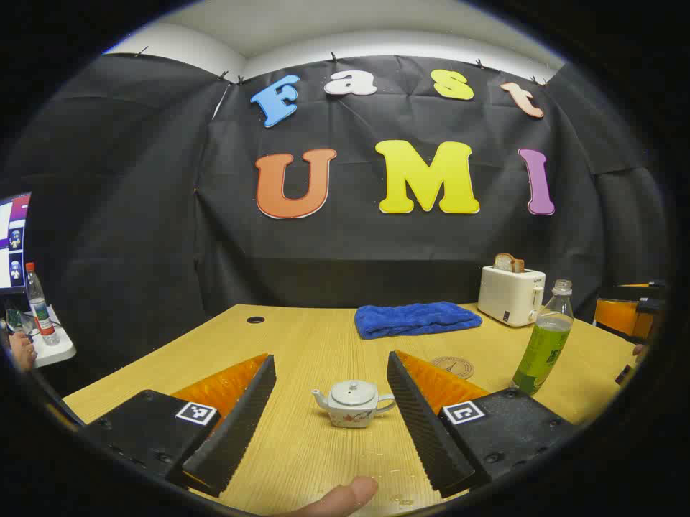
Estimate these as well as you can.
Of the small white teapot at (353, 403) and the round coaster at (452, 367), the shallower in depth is the small white teapot.
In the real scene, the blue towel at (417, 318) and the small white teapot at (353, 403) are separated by 358 millimeters, point to point.
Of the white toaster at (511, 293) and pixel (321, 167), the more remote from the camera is pixel (321, 167).
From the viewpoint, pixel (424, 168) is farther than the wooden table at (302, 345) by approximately 183 millimeters.
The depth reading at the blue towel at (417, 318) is 508 millimeters.
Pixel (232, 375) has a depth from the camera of 100 millimeters.
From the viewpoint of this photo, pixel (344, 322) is 579 millimeters away.
